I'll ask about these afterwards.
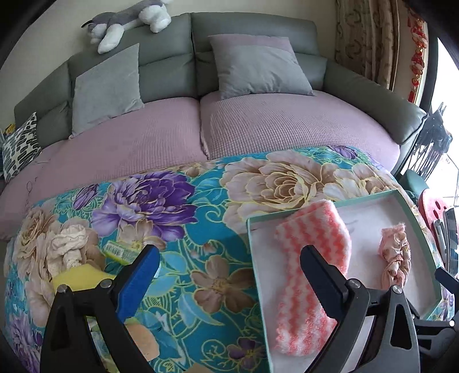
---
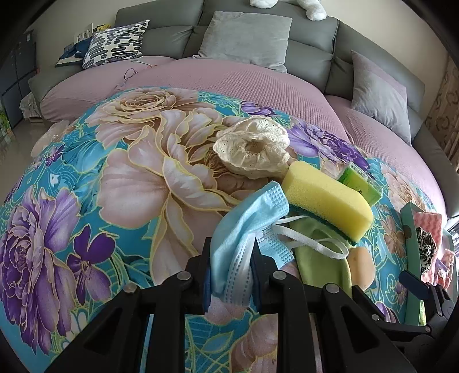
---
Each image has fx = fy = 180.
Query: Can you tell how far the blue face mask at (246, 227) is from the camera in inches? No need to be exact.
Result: 4 inches
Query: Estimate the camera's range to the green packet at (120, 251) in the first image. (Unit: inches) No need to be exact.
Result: 7 inches
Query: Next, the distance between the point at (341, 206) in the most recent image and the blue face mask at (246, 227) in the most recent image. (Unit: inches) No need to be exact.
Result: 3 inches
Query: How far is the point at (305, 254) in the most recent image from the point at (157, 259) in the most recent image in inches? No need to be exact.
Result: 5 inches
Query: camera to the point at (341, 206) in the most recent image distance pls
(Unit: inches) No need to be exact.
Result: 5 inches
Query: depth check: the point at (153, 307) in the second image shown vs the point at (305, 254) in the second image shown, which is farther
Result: The point at (305, 254) in the second image shown
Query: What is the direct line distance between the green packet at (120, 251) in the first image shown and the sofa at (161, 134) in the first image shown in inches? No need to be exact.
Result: 14 inches
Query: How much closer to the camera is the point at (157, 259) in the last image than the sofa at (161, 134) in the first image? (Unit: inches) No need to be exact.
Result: 12 inches
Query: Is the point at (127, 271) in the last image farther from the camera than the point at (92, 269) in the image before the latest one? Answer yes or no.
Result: No
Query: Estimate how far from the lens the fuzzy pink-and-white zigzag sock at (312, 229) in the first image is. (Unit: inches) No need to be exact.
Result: 7 inches
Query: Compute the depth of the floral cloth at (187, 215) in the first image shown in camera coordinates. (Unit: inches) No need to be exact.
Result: 10 inches
